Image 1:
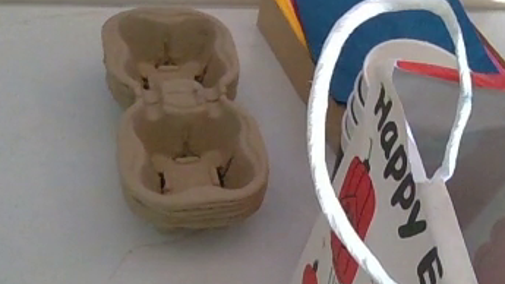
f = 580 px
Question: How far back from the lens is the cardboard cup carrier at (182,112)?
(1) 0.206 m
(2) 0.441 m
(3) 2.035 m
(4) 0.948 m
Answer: 2

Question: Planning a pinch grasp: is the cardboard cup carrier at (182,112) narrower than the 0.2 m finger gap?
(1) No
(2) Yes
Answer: 2

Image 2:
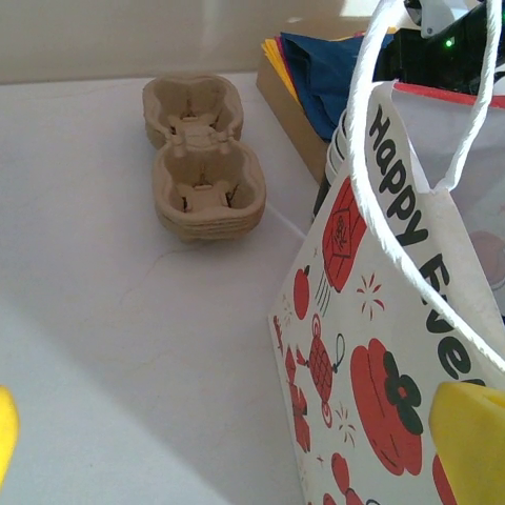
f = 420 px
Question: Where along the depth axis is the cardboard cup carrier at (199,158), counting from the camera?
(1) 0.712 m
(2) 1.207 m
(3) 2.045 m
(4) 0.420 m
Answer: 4

